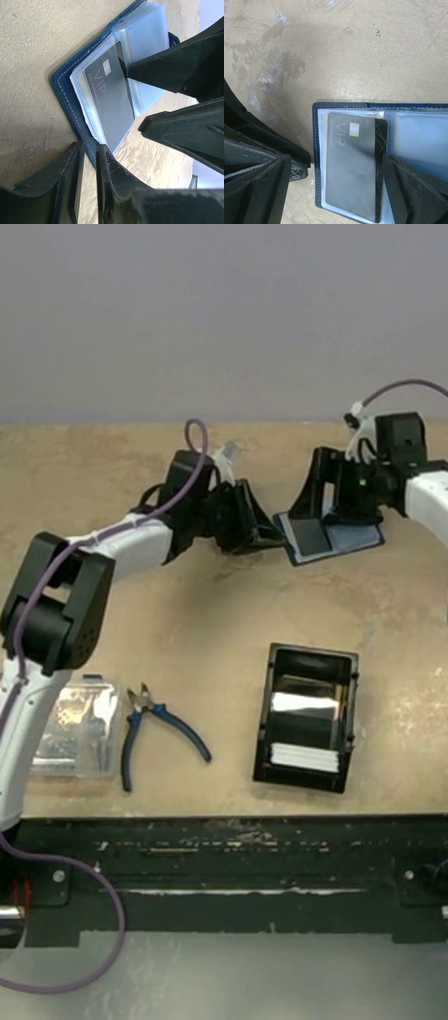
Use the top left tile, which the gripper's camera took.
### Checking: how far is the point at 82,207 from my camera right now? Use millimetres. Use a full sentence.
The estimated depth of the point at 82,207 from the camera is 170 mm.

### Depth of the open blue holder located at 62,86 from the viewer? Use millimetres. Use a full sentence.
The estimated depth of the open blue holder located at 62,86 from the camera is 126 mm.

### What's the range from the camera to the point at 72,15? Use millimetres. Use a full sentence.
Seen from the camera, the point at 72,15 lies at a depth of 134 mm.

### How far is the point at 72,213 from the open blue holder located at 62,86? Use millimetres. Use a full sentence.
The direct distance between the point at 72,213 and the open blue holder located at 62,86 works out to 73 mm.

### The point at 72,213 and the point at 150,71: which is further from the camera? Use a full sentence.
Out of the point at 72,213 and the point at 150,71, the one further from the camera is the point at 150,71.

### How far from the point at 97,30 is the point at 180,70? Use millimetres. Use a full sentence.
distance from the point at 180,70 to the point at 97,30 is roughly 82 mm

